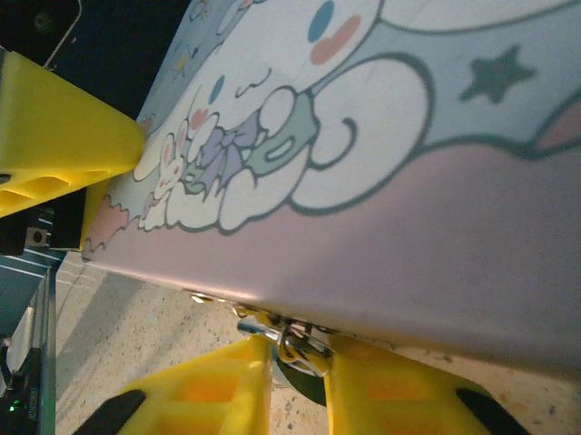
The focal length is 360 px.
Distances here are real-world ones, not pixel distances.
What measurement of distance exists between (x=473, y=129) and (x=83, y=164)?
0.105 m

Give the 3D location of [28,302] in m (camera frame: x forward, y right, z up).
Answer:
(0.602, -0.451, -0.139)

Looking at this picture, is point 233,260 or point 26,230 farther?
point 26,230

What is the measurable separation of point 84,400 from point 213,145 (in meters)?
0.284

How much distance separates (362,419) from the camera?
0.183 ft

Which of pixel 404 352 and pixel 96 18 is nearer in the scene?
pixel 404 352

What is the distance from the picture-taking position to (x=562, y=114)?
23 millimetres

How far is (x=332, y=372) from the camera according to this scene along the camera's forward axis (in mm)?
73

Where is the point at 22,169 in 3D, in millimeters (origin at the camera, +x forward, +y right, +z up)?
(92, -70, 14)

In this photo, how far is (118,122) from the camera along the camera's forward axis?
4.32 inches

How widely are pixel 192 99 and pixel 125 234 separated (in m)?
0.039

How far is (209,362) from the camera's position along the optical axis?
75 mm

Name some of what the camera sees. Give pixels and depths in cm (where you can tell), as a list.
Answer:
- padlock [313, 390]
- lavender-blue cartoon tin [381, 181]: 3.2 cm

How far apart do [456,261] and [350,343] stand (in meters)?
0.063

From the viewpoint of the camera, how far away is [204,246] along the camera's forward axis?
0.055 metres

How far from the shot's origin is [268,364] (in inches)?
3.05

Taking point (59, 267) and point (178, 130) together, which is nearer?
point (178, 130)

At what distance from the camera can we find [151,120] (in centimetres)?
12.1
